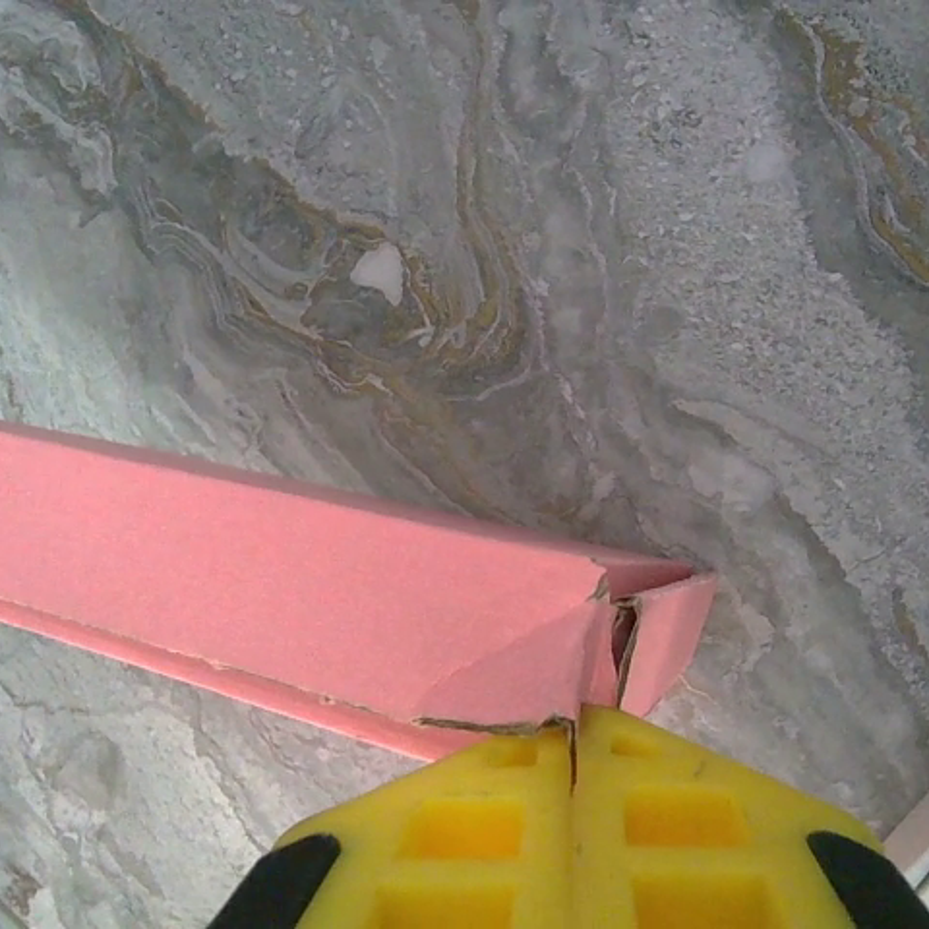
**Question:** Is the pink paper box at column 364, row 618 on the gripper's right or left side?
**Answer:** left

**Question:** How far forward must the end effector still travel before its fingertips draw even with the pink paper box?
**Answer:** 0.013 m

